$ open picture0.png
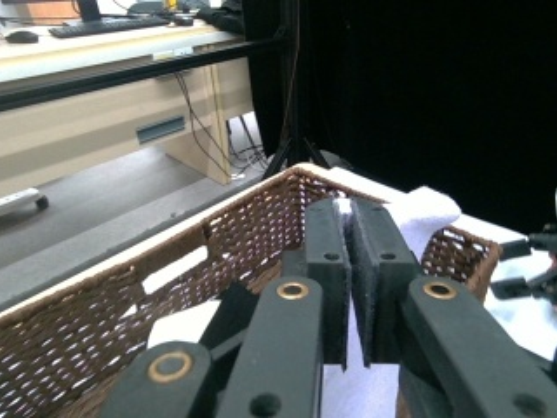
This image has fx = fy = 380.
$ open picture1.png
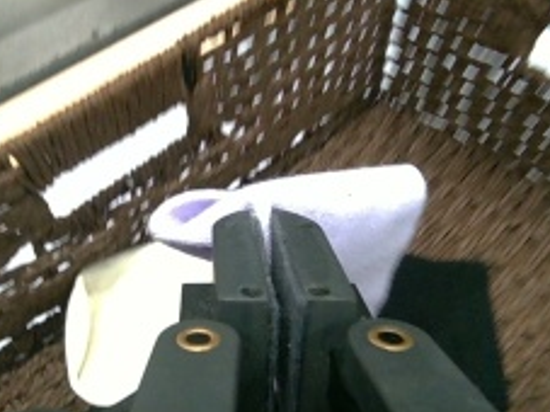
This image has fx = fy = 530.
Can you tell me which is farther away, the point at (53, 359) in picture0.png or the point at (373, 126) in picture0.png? the point at (373, 126) in picture0.png
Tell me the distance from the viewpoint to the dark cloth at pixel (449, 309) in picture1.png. 10.0 in
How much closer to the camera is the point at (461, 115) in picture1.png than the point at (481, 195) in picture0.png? 33.6 in
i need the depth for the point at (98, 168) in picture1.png 8.6 in
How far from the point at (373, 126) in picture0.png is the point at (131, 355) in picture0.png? 49.6 in
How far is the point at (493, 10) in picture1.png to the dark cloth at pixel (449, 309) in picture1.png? 5.8 in
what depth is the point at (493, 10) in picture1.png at 10.9 in
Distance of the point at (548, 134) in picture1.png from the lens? 11.6 in
